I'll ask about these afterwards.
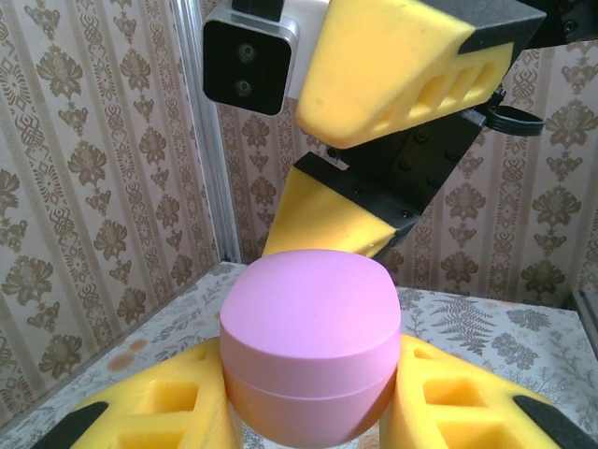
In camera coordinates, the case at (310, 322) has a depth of 7.1 centimeters.
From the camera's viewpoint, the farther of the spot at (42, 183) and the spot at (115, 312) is the spot at (115, 312).
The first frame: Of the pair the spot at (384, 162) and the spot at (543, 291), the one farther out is the spot at (543, 291).
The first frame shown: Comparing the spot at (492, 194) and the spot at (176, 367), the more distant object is the spot at (492, 194).
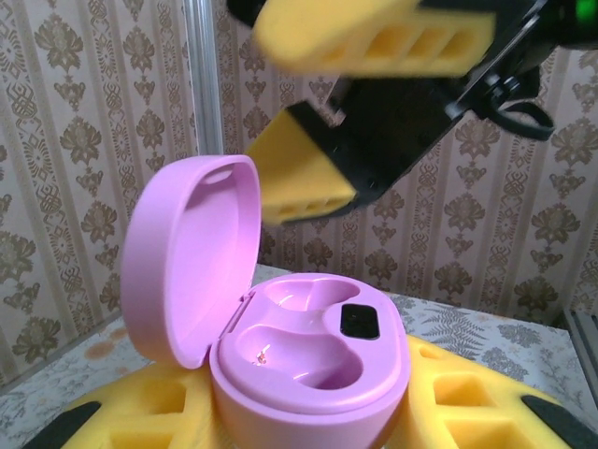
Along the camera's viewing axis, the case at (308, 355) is 7.6 centimeters out.
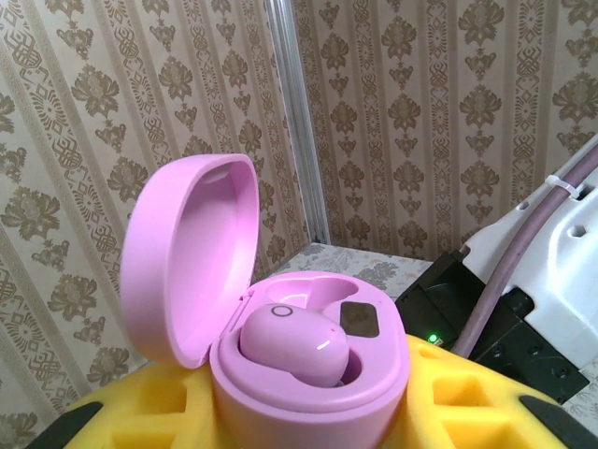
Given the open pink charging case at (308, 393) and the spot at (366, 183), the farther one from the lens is the spot at (366, 183).
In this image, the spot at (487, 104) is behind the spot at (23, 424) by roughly 12.3 centimeters.
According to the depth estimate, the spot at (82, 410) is 5.9 centimeters from the camera.
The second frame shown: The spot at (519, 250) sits 63.5 centimeters from the camera.
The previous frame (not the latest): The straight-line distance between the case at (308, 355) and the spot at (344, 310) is 1.6 centimeters.
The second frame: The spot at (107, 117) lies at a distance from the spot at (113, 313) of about 34.7 centimeters.
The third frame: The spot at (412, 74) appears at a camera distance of 68.4 centimeters.
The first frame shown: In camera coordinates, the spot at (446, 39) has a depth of 7.6 centimeters.
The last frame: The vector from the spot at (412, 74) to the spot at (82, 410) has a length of 74.0 centimeters.
